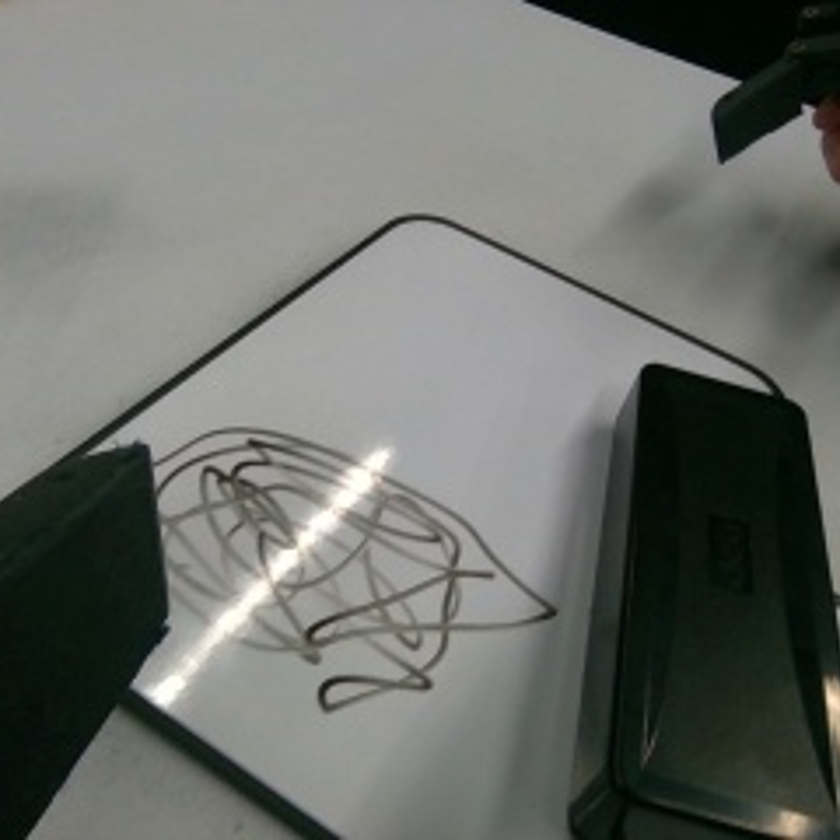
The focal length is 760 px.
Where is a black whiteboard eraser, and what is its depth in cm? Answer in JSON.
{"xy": [715, 757], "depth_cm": 13.8}
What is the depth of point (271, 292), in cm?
25.8
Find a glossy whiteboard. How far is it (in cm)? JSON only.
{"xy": [379, 439], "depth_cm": 21.6}
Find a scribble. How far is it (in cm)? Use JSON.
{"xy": [327, 565], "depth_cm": 18.5}
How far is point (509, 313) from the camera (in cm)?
26.8
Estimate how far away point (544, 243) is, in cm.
31.2
